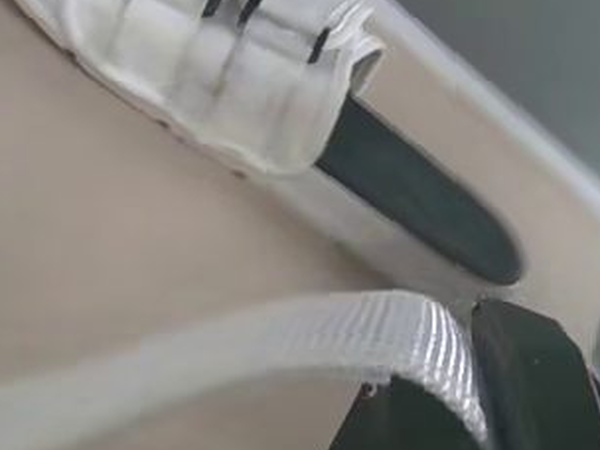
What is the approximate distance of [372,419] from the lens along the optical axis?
6.8 centimetres

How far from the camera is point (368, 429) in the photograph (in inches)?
2.64

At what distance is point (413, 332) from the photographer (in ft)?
0.251

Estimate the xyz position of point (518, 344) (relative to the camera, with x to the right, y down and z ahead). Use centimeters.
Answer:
(2.1, 1.1, 7.2)

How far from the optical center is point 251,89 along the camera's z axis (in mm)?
317

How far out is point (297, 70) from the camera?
0.278m

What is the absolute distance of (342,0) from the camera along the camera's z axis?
0.939 ft

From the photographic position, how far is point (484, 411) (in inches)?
2.67

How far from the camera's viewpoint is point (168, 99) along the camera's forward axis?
0.278 metres

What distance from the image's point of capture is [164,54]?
0.270 m
